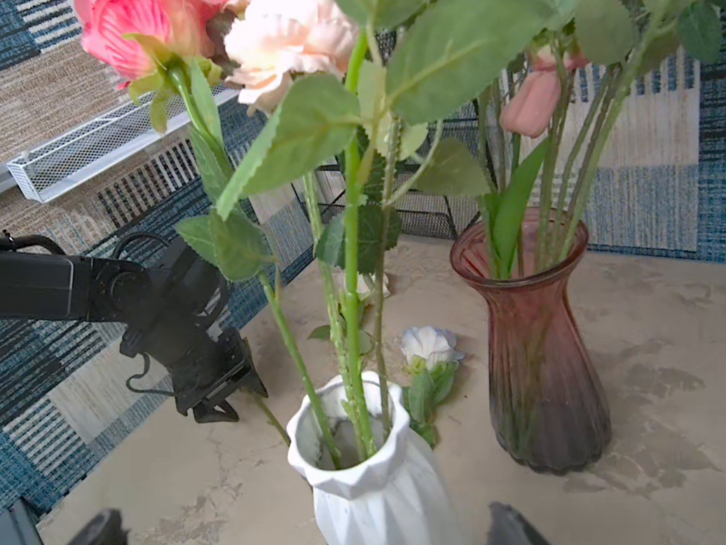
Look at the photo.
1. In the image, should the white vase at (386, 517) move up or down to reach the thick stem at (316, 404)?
Up.
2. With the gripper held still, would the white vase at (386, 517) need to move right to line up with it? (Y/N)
N.
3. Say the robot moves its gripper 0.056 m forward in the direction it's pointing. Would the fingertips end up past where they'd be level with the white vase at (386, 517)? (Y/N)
N.
